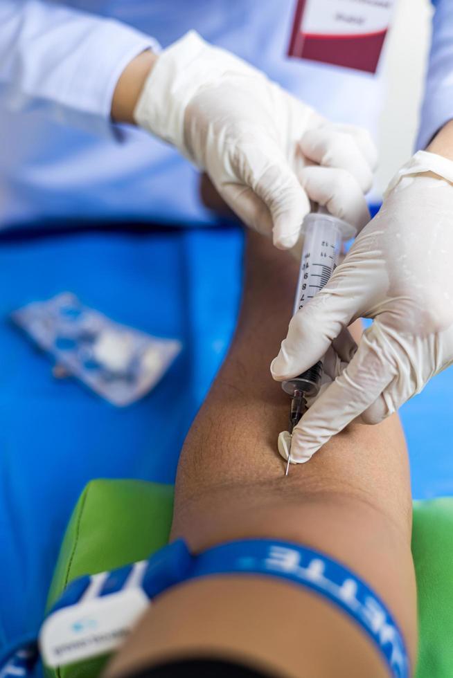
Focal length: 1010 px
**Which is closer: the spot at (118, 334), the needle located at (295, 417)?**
needle located at (295, 417)

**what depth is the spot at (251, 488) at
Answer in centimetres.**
36.6

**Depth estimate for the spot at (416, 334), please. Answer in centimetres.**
36.6

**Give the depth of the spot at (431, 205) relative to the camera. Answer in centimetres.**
39.6

